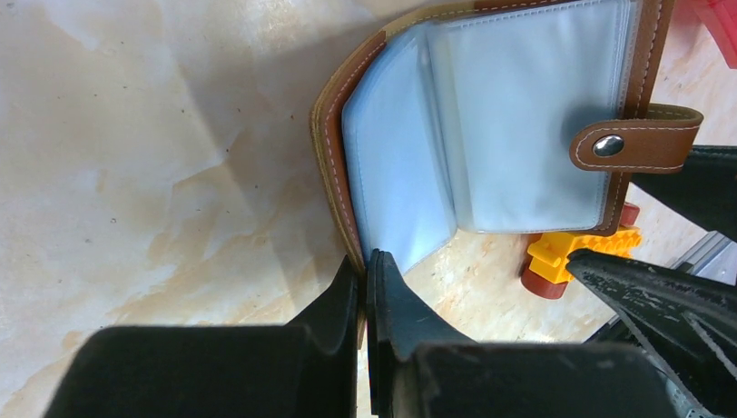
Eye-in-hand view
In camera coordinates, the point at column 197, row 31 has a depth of 10.6 cm.
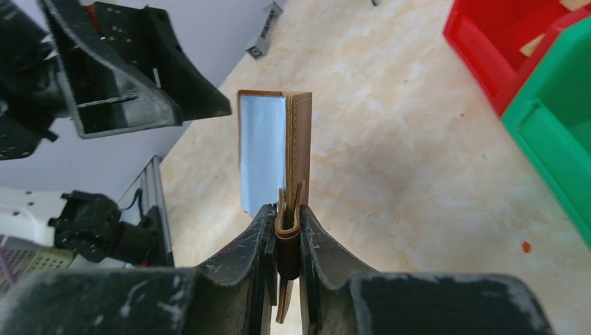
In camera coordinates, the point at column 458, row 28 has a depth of 26.4 cm.
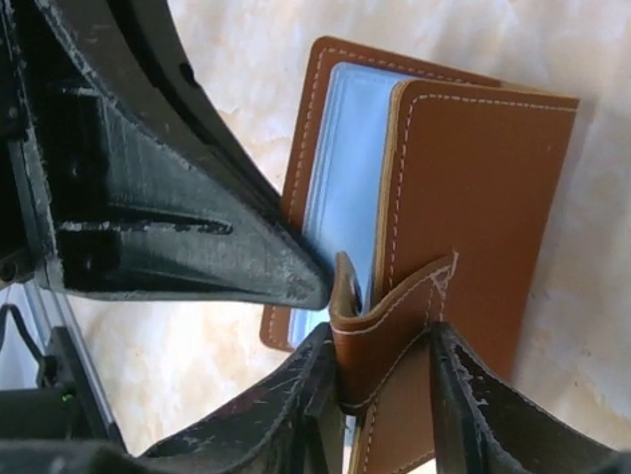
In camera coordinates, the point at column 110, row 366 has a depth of 48.2 cm.
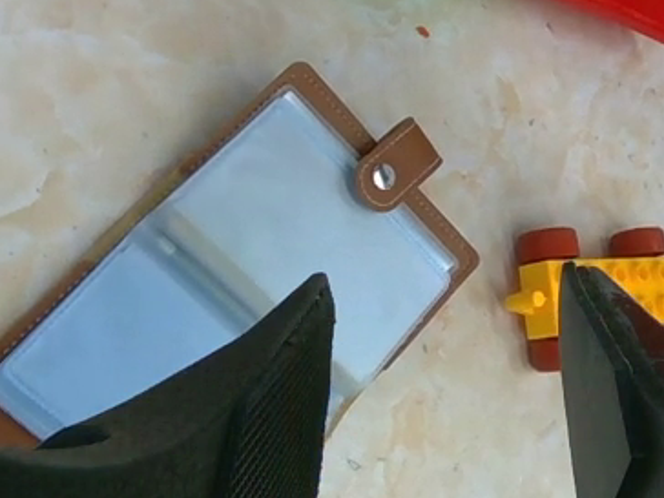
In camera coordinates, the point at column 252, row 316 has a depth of 27.6 cm.
